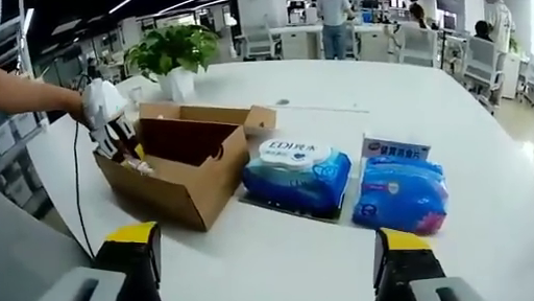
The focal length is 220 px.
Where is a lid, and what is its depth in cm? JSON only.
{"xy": [293, 155], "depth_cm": 30.4}
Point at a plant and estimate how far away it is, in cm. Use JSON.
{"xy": [187, 46], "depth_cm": 74.3}
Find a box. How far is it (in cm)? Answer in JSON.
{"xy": [196, 149], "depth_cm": 41.7}
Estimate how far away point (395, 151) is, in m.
0.308
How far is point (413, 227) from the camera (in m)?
0.221
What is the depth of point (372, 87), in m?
0.682
